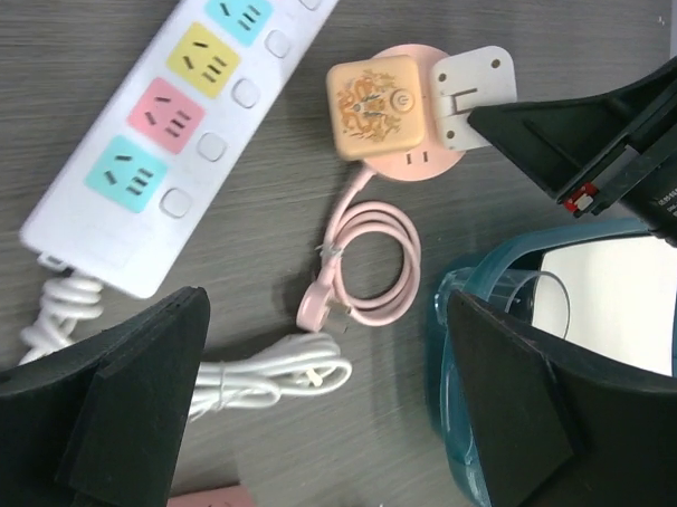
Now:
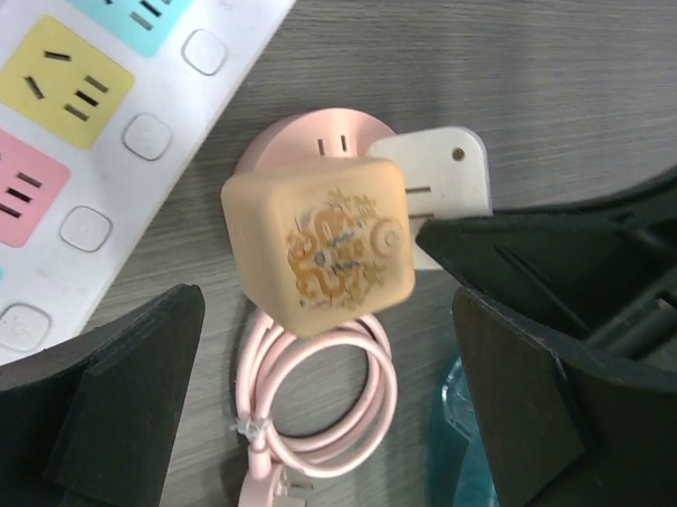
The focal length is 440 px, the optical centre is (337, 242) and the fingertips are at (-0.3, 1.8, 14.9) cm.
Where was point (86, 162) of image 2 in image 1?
[213, 106]
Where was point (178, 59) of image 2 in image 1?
[263, 48]
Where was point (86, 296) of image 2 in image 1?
[211, 187]
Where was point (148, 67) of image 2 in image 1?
[247, 52]
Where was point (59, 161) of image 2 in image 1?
[199, 105]
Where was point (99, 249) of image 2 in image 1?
[219, 159]
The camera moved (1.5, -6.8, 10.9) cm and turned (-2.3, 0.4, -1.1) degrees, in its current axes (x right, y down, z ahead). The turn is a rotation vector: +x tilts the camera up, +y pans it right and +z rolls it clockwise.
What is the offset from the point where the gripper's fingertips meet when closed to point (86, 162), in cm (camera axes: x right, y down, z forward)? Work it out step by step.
In image 1: (213, 106)
Lens distortion: small
Without the rotation = (213, 106) rotated by (2.3, -0.4, 1.1) degrees = (211, 84)
Disparity in x = 211 − 86 = 125 px
Pixels from centre = 211 − 337 = -126 px
Depth = (focal length × move right − pixels from centre × move ahead) / disparity = (440 × 1.5 − (-126) × 10.9) / 125 = (660 − (-1373.4)) / 125 = 2033.4 / 125 = 16.3 cm
Right of the camera = (x − centre x) × depth / focal length = (86 − 337) × 16.3 / 440 = -9.3 cm
Down from the camera = (y − centre y) × depth / focal length = (162 − 242) × 16.3 / 440 = -3.0 cm
From the fingertips = (right, down, depth) − fingertips = (-9.3, -3.0, 16.3) − (-0.3, 1.8, 14.9) = (-9.0, -4.8, 1.4) cm
Between the fingers? no
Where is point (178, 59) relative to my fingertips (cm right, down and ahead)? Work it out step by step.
In image 1: (263, 48)
Lens distortion: small
Without the rotation = (263, 48) rotated by (2.3, -0.4, 1.1) degrees = (262, 25)
Disparity in x = 262 − 178 = 84 px
Pixels from centre = 262 − 337 = -75 px
Depth = (focal length × move right − pixels from centre × move ahead) / disparity = (440 × 1.5 − (-75) × 10.9) / 84 = (660 − (-817.5)) / 84 = 1477.5 / 84 = 17.6 cm
Right of the camera = (x − centre x) × depth / focal length = (178 − 337) × 17.6 / 440 = -6.4 cm
Down from the camera = (y − centre y) × depth / focal length = (59 − 242) × 17.6 / 440 = -7.3 cm
From the fingertips = (right, down, depth) − fingertips = (-6.4, -7.3, 17.6) − (-0.3, 1.8, 14.9) = (-6.1, -9.1, 2.7) cm
Between the fingers? no
